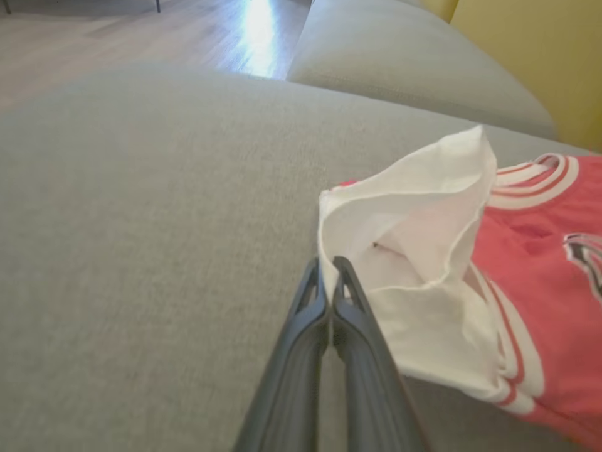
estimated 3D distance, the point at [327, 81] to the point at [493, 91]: 33.6 cm
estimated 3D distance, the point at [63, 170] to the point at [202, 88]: 17.0 cm
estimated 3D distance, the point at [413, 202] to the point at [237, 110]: 22.1 cm
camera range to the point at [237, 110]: 30.1 cm
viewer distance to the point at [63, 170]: 21.5 cm
